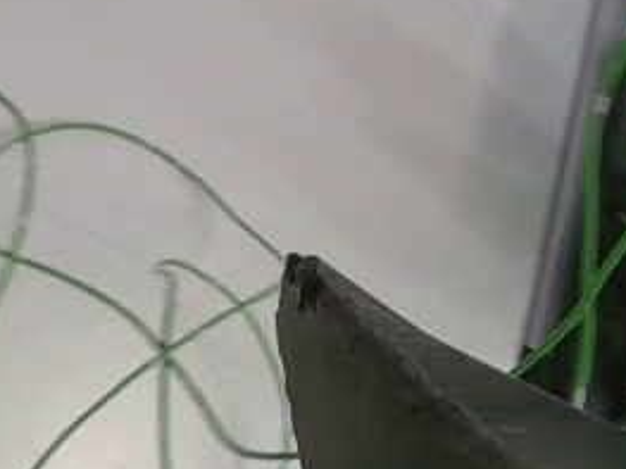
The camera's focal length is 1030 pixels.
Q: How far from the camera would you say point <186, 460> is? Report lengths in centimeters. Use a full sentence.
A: Seen from the camera, point <186, 460> lies at a depth of 31.2 centimeters.
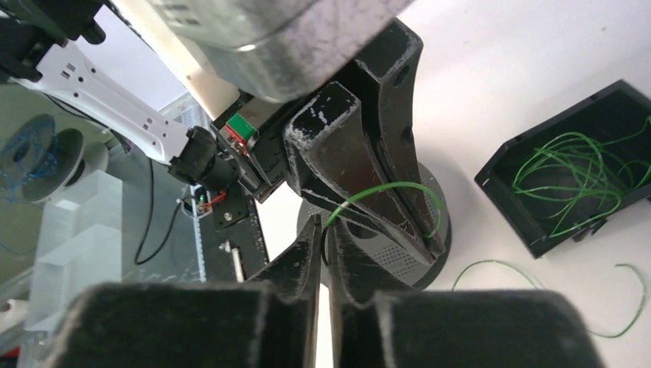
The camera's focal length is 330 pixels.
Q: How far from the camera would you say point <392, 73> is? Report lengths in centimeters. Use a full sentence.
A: Seen from the camera, point <392, 73> lies at a depth of 9.3 centimeters.
